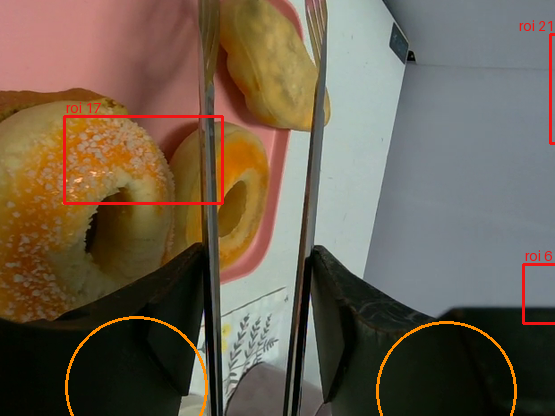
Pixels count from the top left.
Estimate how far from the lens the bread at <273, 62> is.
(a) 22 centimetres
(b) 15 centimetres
(a)
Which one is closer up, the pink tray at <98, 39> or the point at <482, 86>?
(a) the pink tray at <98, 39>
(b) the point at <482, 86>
(a)
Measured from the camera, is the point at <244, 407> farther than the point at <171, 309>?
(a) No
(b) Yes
(b)
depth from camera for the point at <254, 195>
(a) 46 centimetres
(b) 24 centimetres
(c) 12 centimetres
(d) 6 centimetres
(b)
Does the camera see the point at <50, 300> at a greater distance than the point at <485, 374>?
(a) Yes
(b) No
(a)
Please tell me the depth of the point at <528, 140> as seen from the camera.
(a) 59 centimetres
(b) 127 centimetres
(a)
